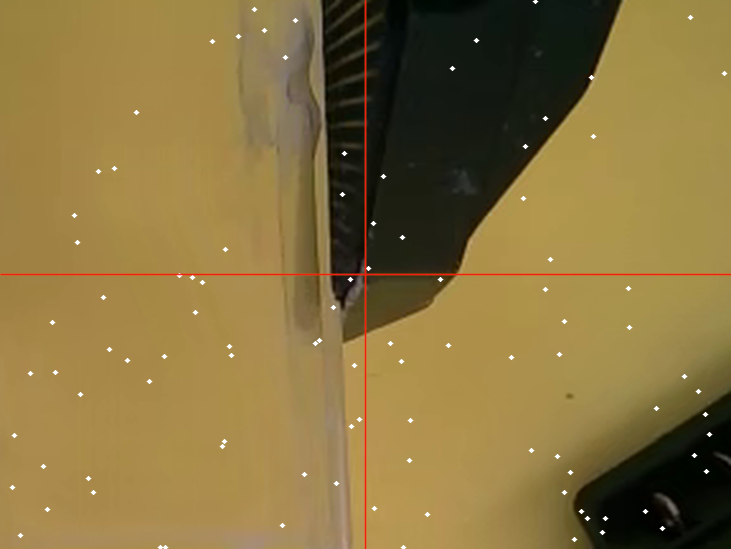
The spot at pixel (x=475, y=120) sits 68 mm from the camera.
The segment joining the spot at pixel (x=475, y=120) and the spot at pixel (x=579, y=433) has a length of 119 mm.
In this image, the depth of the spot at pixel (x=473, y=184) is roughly 72 mm.
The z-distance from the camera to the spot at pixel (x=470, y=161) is 71 mm.
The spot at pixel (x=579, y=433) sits 177 mm from the camera.
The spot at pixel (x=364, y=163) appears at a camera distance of 71 mm.
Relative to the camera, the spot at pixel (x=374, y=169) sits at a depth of 71 mm.
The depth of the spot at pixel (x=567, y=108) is 70 mm.
